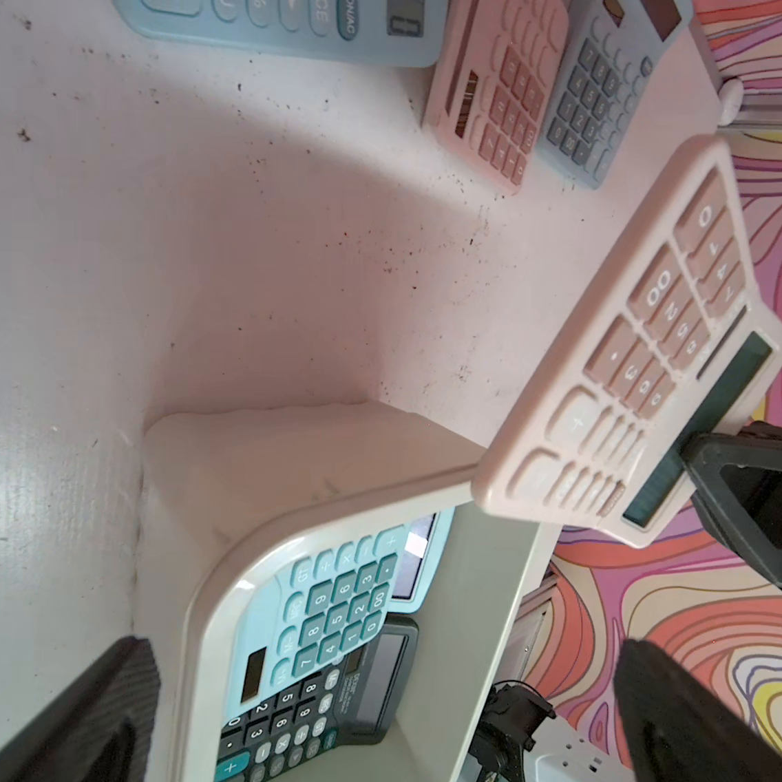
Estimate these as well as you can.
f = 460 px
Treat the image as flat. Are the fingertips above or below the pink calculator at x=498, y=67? In the image, the fingertips are below the pink calculator at x=498, y=67.
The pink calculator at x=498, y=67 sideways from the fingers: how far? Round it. Roughly 5 centimeters right for the pink calculator at x=498, y=67.
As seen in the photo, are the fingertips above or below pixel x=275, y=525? In the photo, the fingertips are below pixel x=275, y=525.
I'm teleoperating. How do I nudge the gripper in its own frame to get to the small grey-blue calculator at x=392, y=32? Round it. In the gripper's own frame, the offset from the fingertips to the small grey-blue calculator at x=392, y=32 is 1 centimeter left, 14 centimeters up and 22 centimeters forward.
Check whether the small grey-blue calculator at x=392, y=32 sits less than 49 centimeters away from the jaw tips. yes
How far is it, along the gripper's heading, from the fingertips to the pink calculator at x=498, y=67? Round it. The pink calculator at x=498, y=67: 28 centimeters.
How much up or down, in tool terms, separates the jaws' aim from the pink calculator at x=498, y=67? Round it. Moving 13 centimeters up aligns it.
